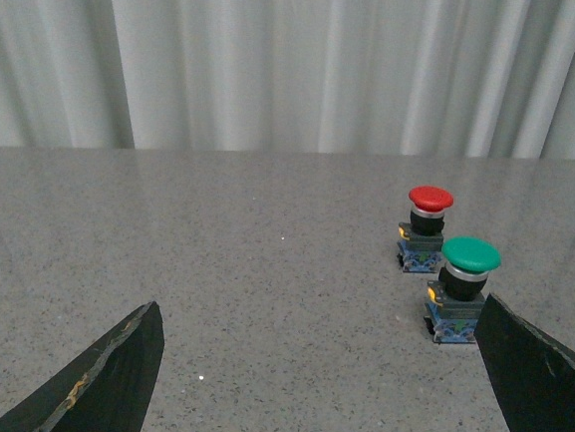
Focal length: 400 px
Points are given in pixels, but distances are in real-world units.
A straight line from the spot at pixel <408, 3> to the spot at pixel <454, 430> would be 0.567 metres long.
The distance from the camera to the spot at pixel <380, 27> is 0.606 metres.
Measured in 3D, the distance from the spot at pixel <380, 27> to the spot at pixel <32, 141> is 0.621 metres.
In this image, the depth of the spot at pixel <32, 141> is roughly 0.700 metres.
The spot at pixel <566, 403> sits 0.073 metres from the camera.
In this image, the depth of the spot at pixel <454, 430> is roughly 0.234 metres.
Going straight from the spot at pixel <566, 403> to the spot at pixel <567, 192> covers 0.591 metres.
